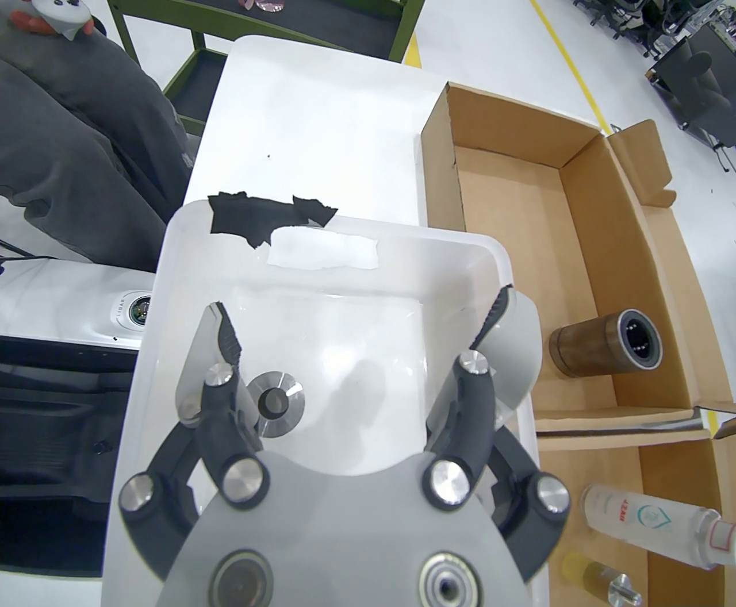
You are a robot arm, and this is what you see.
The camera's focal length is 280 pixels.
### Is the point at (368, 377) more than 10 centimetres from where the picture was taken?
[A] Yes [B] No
A

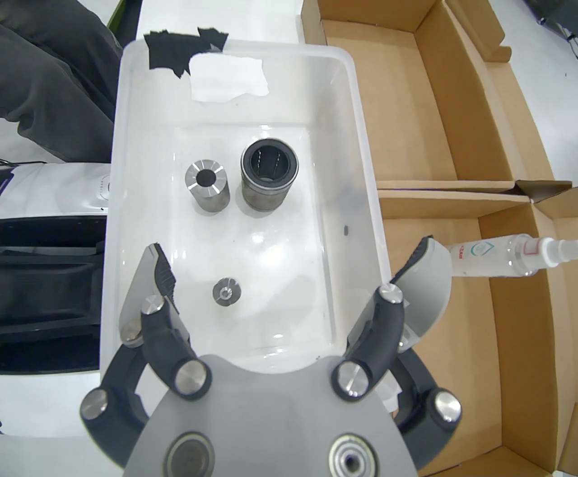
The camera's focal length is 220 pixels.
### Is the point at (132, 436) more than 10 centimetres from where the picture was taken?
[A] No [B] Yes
A

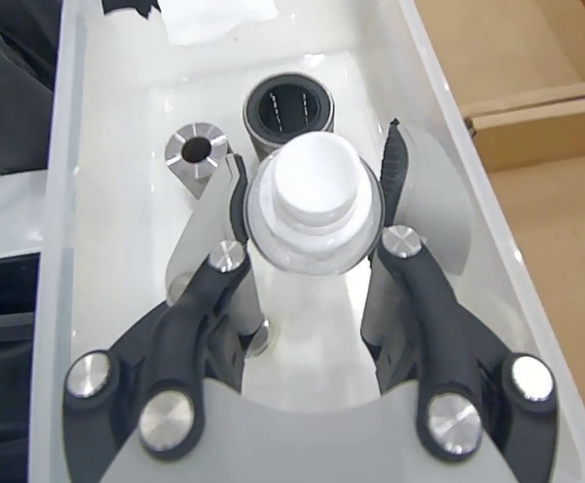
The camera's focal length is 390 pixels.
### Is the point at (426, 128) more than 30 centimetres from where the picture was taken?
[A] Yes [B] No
B

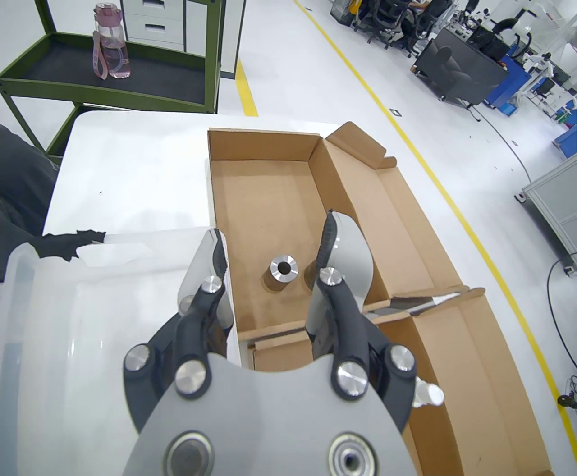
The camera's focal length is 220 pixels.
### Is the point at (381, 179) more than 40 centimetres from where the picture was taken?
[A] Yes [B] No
A

